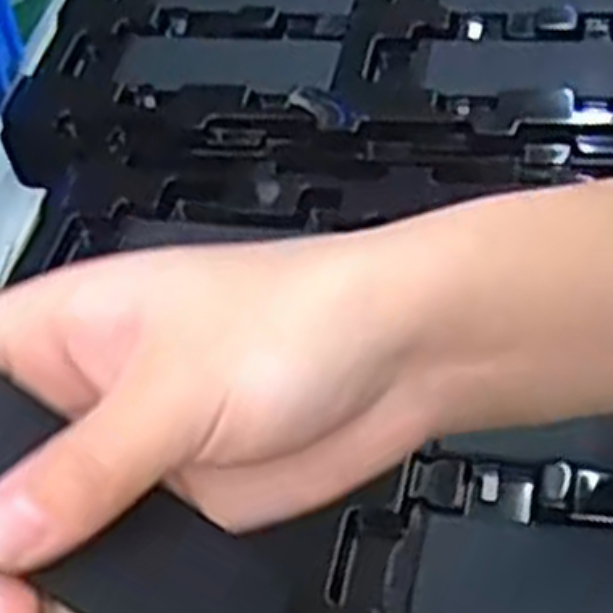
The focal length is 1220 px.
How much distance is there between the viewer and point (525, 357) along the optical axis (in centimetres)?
28.4

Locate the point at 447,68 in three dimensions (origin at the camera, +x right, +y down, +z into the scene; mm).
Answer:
(57, -97, 493)

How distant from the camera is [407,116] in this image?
470mm

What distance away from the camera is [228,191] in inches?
18.31

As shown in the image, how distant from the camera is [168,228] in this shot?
0.460 meters

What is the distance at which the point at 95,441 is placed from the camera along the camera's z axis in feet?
0.804

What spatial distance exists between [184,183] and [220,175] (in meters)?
0.014

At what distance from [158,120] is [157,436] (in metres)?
0.265

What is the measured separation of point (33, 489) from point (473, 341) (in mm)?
100

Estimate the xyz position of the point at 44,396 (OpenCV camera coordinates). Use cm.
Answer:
(-5.6, 1.9, 26.7)

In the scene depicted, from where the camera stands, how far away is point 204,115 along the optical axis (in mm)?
487

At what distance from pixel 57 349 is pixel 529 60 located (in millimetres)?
291

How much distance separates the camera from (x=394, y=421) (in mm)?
276

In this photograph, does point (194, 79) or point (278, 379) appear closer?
point (278, 379)

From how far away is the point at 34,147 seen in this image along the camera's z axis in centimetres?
50.0

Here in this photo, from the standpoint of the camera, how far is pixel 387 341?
0.258m

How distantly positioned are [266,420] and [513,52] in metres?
0.291

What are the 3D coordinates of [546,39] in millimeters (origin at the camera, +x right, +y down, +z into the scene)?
(99, -110, 499)

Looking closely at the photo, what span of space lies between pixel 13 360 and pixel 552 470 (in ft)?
0.561
